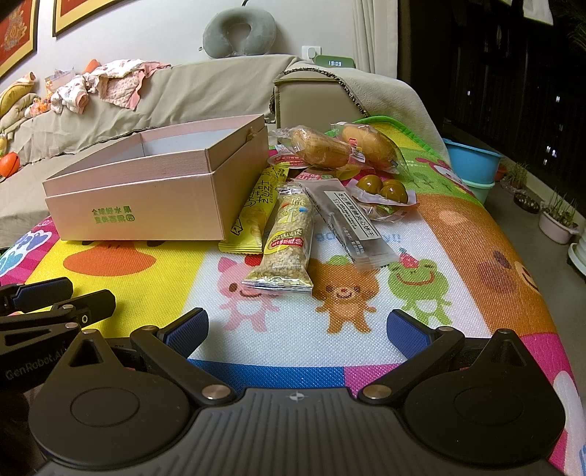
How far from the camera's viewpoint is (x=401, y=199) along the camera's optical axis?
9.58 inches

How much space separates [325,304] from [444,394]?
117 millimetres

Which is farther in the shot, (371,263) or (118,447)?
(371,263)

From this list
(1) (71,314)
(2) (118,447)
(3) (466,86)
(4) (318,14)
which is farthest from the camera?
(3) (466,86)

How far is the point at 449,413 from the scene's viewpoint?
0.044 m

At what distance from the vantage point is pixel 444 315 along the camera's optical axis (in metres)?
0.153

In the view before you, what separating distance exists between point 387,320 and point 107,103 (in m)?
1.351

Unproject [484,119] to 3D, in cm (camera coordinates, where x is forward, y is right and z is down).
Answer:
(215.1, 197.4, -133.7)

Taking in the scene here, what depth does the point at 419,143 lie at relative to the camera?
1.455 ft

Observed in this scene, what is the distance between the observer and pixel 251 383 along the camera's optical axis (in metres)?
0.122

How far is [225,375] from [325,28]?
4.387ft

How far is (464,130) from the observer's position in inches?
96.00

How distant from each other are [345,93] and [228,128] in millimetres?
217

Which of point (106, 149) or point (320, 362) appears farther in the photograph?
point (106, 149)

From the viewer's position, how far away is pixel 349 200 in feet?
0.746

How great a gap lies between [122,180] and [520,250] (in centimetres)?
157.3

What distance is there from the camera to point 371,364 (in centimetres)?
13.0

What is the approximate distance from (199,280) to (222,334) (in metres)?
0.052

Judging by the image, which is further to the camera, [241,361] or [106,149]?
[106,149]

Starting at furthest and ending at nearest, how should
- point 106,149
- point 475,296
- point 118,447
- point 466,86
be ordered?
point 466,86, point 106,149, point 475,296, point 118,447

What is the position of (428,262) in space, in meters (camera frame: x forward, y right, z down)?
(0.196, 0.102, 0.012)

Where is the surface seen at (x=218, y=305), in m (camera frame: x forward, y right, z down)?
(0.165, -0.050, 0.037)

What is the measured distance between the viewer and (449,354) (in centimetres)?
7.1
